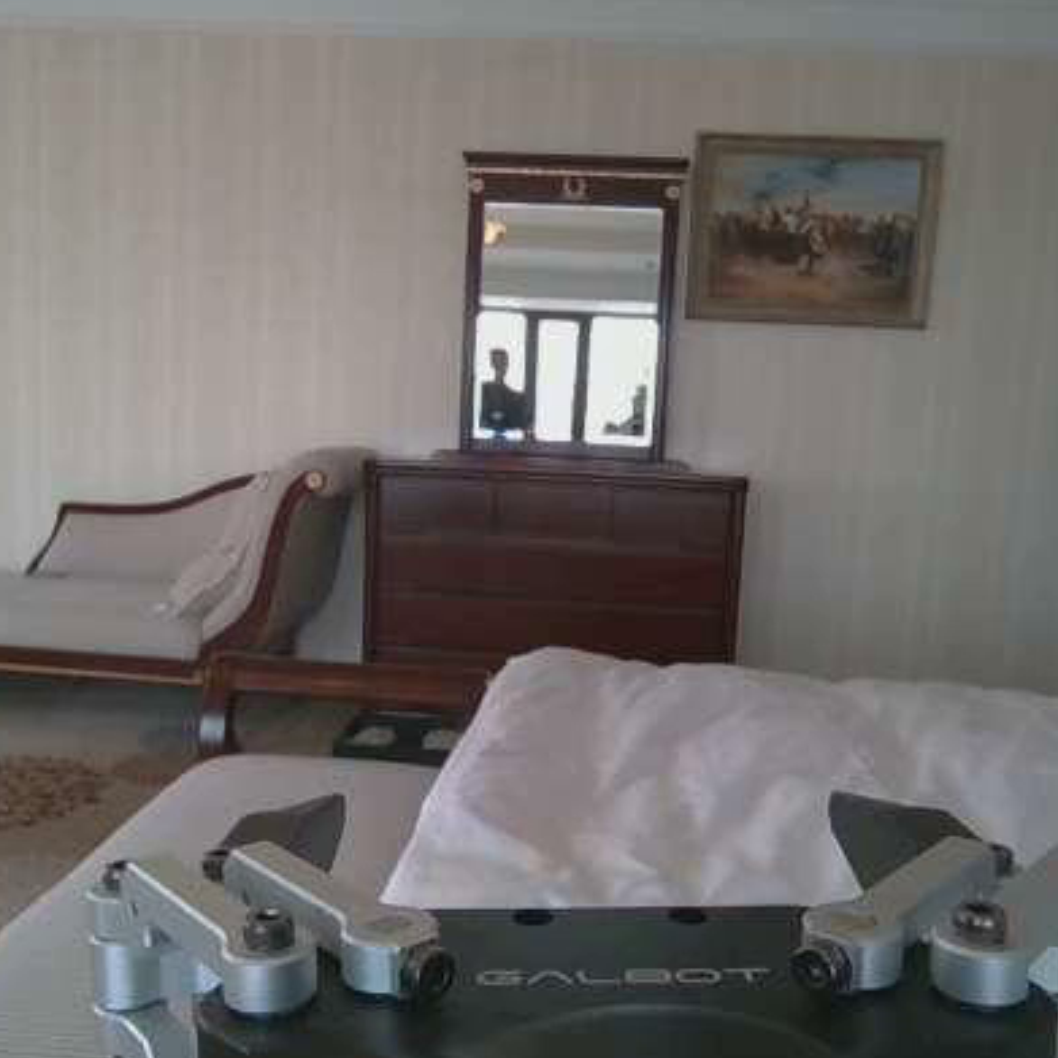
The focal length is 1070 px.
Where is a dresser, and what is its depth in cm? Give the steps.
Location: (501, 556)
Endpoints: (369, 560), (740, 560)
Span in the image = 740 − 369 = 371 px
True span ≈ 111.9 cm
Distance = focal length × true span ÷ span in the image = 1070 × 111.9 ÷ 371 = 322.7 cm
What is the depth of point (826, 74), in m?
3.450
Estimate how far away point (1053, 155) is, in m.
3.455
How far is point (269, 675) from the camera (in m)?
1.812
